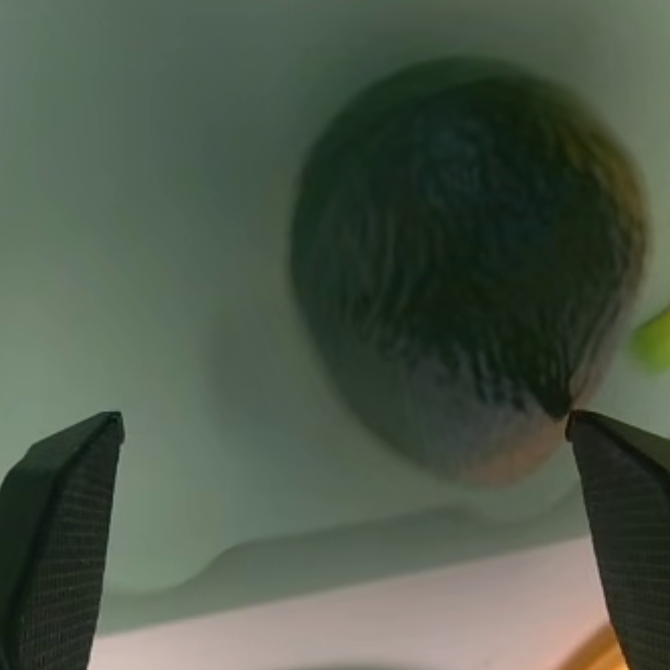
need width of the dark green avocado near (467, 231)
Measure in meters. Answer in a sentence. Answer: Measured across, the dark green avocado near (467, 231) comes to 0.066 m.
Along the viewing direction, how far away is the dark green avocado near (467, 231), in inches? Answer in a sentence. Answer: The dark green avocado near (467, 231) lies at roughly 5.3 in from the camera.
